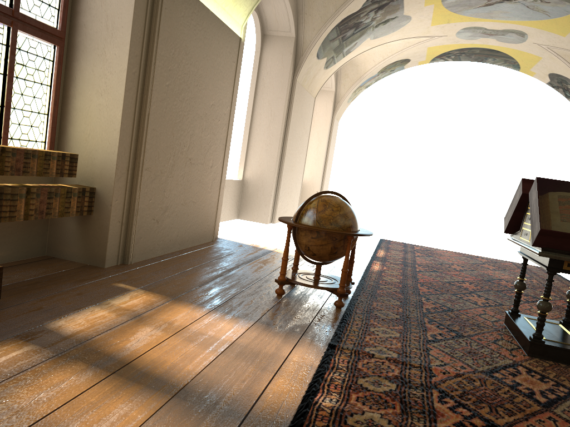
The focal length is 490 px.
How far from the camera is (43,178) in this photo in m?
6.39

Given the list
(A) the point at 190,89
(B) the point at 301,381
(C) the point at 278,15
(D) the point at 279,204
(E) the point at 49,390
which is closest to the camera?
(E) the point at 49,390

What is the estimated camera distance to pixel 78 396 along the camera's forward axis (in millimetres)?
3192

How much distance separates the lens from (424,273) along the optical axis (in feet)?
31.7

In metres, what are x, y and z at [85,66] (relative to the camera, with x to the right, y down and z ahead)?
(-2.56, -2.02, 6.34)

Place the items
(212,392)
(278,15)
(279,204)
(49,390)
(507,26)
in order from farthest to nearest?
(507,26) > (279,204) > (278,15) > (212,392) > (49,390)

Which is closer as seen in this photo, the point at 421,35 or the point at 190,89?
the point at 190,89

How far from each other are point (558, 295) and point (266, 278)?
236 inches

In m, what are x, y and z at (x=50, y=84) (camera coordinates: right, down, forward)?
(-2.95, -1.75, 6.20)

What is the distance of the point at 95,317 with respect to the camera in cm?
464

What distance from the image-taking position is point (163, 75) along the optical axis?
22.7 ft

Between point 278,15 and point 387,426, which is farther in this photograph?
point 278,15

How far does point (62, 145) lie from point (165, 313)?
297cm

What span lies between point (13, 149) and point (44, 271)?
5.32ft

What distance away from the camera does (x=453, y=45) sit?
19402 millimetres

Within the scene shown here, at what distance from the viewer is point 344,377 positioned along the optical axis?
4.04 metres

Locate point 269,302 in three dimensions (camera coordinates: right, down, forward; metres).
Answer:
(-0.19, 0.97, 6.04)

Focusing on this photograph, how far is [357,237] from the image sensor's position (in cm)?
647

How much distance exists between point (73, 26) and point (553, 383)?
22.4 ft

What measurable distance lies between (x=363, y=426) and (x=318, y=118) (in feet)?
62.7

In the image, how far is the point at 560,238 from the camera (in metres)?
5.00

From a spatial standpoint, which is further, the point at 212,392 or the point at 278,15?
the point at 278,15

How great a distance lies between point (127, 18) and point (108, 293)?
3414 millimetres
